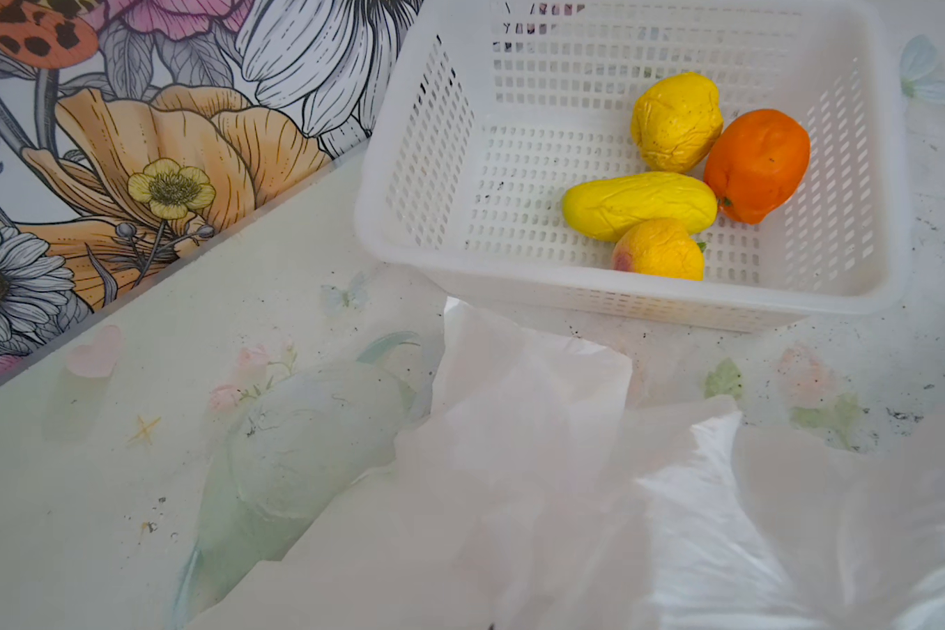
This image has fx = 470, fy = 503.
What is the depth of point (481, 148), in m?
0.459
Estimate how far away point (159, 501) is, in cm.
37.8
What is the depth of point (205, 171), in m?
0.436
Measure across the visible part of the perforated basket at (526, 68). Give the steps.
Actual span ≈ 35.6 cm
Opposite edges: (376, 126), (904, 169)
Span in pixels = √((904 − 376)² + (169 − 126)²) = 530 px
